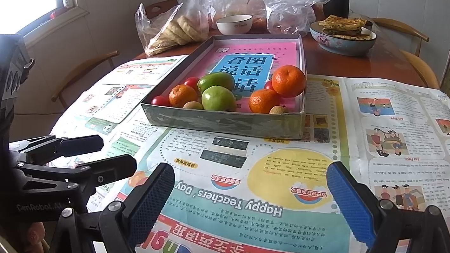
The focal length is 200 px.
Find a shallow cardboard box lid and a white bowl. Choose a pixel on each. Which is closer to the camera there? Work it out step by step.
Shallow cardboard box lid: at (222, 123), depth ≈ 23.1 cm
White bowl: at (234, 23), depth ≈ 52.0 cm
Compare the depths: 23.1 < 52.0
Closer: shallow cardboard box lid
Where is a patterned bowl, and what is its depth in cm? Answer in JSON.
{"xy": [342, 43], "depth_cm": 39.0}
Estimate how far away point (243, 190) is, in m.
0.180
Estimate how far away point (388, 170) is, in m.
0.174
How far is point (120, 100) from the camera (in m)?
0.343
